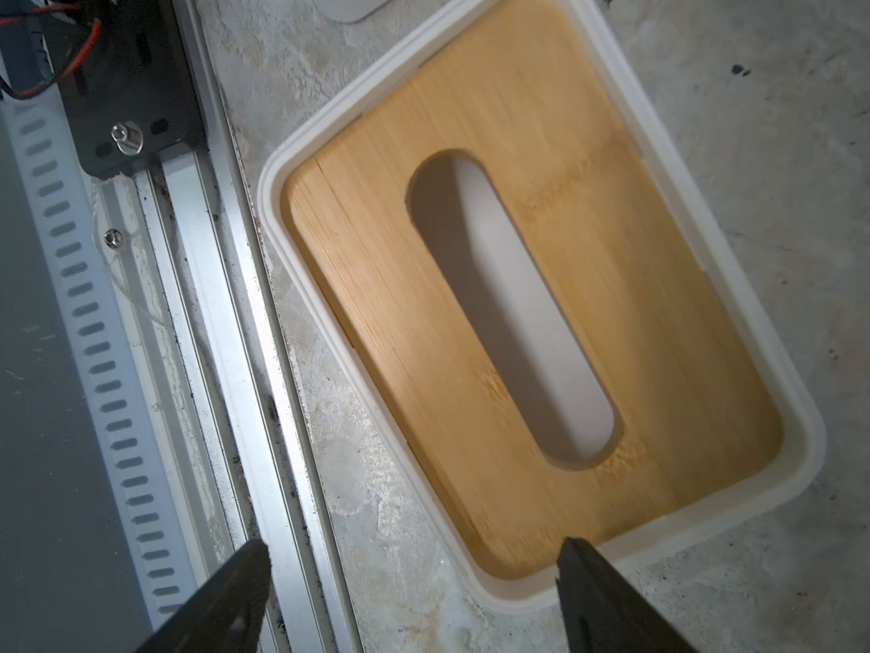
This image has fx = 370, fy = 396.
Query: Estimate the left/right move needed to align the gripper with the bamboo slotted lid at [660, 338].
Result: Looks like 9.8 centimeters to the right.
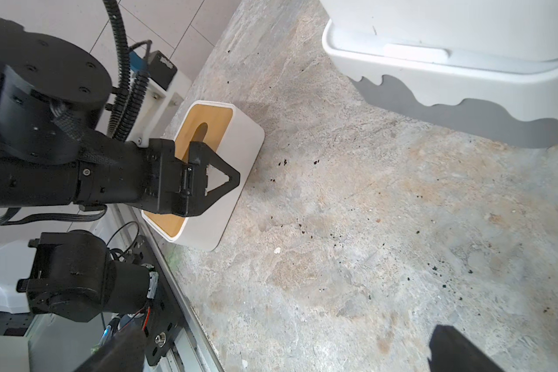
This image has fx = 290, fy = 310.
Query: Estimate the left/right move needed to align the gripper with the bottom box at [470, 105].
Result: Looks like 12.5 centimeters to the right.
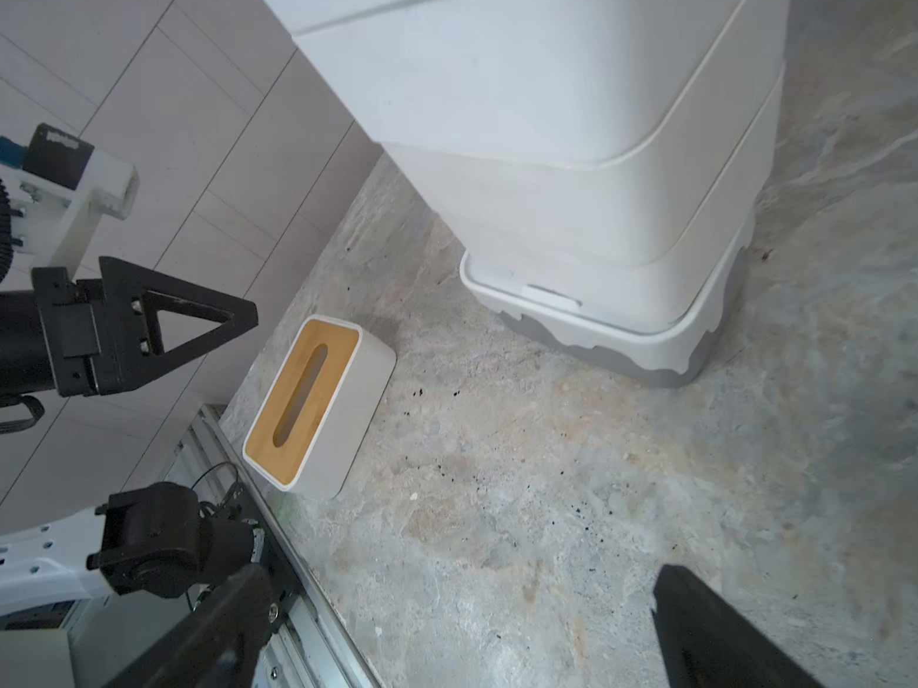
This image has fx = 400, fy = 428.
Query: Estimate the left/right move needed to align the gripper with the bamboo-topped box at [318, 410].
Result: Looks like 15.7 centimeters to the left.
